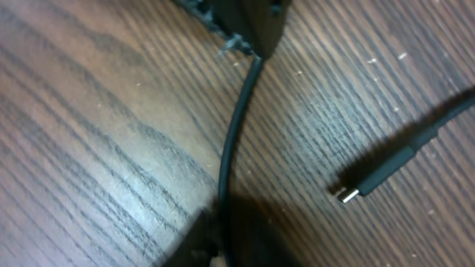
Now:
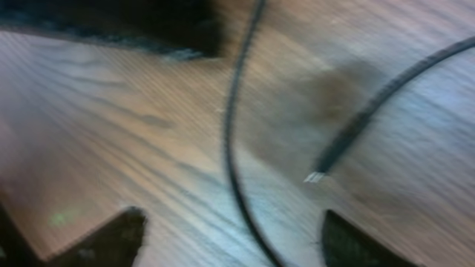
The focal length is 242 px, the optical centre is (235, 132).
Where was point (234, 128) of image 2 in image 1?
[247, 94]
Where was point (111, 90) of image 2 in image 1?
out of view
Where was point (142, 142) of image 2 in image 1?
[82, 74]
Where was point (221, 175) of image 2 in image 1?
[207, 156]
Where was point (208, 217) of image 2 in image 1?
[168, 212]
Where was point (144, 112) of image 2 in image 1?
[98, 26]
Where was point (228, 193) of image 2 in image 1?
[210, 185]
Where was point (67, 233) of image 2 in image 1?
out of view
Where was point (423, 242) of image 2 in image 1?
out of view
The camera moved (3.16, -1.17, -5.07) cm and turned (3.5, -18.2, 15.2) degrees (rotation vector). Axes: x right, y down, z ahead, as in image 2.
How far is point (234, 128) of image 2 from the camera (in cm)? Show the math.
In image 1: (247, 94)
Lens distortion: small
Corrected for the turn = (247, 94) rotated by (-3.5, 18.2, -15.2) degrees = (317, 95)
Disparity in x = 317 - 234 = 83 px
Pixels from centre = 317 - 235 = 82 px
Depth = (focal length · move right - pixels from centre · move ahead) / disparity = (242 · 3.16 - 82 · (-5.07)) / 83 = (764.72 - (-415.74)) / 83 = 1180.46 / 83 = 14.2 cm
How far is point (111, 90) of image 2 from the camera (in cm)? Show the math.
In image 1: out of view, so can't triangulate
Depth by eye ≈ 17.8 cm
